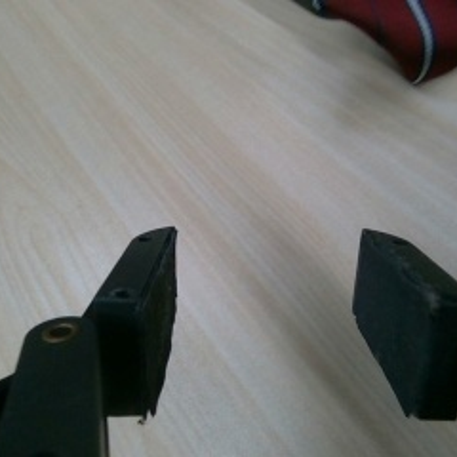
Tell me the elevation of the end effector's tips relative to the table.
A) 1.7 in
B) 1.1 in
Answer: A
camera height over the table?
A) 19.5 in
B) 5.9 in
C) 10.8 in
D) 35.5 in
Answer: B
